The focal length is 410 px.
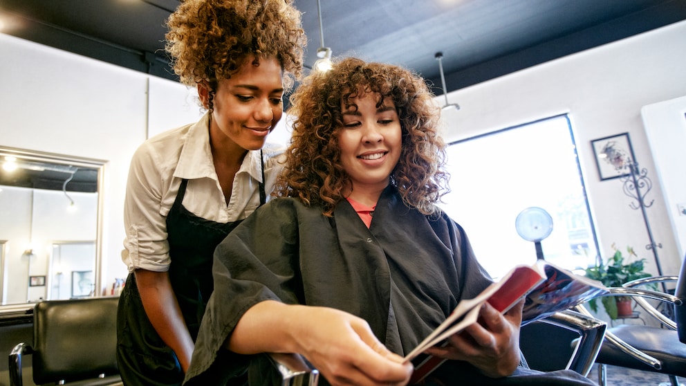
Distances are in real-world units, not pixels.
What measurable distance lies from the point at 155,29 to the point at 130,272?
10.2 feet

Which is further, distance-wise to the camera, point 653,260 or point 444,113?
point 444,113

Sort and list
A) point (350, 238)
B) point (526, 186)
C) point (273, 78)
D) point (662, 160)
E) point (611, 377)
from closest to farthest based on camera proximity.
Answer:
point (350, 238) < point (273, 78) < point (611, 377) < point (662, 160) < point (526, 186)

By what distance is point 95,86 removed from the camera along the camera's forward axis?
11.5 feet

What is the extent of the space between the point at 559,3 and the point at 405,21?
1468 millimetres

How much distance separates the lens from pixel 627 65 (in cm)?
413

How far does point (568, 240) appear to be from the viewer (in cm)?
436

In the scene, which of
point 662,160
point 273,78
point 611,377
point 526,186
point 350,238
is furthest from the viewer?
point 526,186

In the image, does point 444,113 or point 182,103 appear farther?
point 444,113

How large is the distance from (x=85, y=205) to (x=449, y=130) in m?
4.04

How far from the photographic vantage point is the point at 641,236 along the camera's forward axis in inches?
153

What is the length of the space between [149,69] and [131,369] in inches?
134

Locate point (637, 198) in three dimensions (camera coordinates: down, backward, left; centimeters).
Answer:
(6, -395, -282)

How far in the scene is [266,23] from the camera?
121 cm

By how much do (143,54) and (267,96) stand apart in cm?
336

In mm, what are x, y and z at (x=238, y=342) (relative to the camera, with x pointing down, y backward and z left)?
(270, -744, 189)

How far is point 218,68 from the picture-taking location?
46.2 inches

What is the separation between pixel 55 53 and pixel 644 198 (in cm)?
538

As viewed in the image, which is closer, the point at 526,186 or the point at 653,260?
the point at 653,260

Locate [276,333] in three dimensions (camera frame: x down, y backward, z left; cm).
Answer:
(23, -68, 11)

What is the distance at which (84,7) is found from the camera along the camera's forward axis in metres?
3.35

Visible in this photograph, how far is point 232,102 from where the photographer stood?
1194 millimetres

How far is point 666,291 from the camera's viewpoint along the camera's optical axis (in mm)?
3652
